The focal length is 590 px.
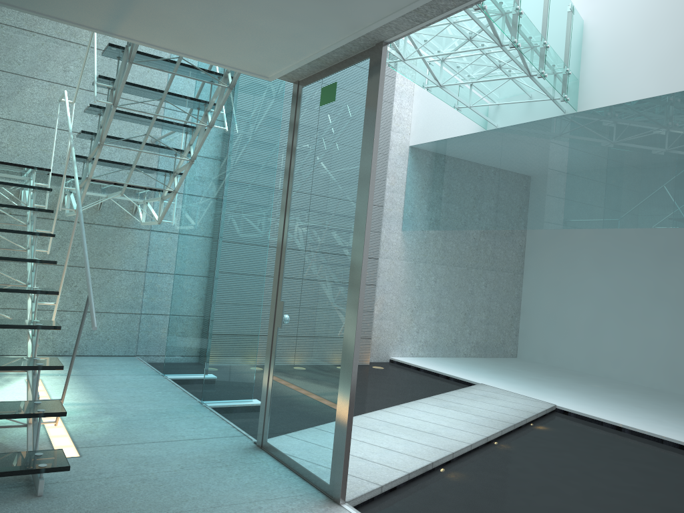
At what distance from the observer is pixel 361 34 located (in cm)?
249

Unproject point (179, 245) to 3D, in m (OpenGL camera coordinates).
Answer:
(-1.34, -0.08, -4.89)

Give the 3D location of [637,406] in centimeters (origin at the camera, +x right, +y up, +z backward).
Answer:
(278, -160, -557)

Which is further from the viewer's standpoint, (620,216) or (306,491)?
(620,216)

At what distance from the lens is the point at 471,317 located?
8.04 meters

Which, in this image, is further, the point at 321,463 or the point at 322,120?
the point at 322,120

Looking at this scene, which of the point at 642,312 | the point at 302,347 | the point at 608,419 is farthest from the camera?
the point at 642,312

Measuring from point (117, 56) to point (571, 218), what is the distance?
156 inches

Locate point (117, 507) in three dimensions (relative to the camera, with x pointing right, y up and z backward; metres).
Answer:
(-0.87, -1.06, -2.30)

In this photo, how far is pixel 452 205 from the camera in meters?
6.68

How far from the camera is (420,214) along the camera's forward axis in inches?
281

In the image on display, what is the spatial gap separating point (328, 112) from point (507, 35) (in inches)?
64.8

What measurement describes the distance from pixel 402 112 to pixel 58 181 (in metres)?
4.15

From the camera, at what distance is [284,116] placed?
3.47 meters

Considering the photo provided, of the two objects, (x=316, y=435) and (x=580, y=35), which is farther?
(x=580, y=35)

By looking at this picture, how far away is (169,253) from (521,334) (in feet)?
17.9

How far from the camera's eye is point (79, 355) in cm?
540

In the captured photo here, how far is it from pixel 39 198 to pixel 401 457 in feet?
12.8

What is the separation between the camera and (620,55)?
5.11 meters

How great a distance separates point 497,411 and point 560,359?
3621mm

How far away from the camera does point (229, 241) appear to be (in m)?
3.97

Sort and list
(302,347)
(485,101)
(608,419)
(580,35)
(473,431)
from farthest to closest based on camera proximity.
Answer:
1. (485,101)
2. (580,35)
3. (608,419)
4. (473,431)
5. (302,347)

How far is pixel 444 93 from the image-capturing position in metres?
5.49
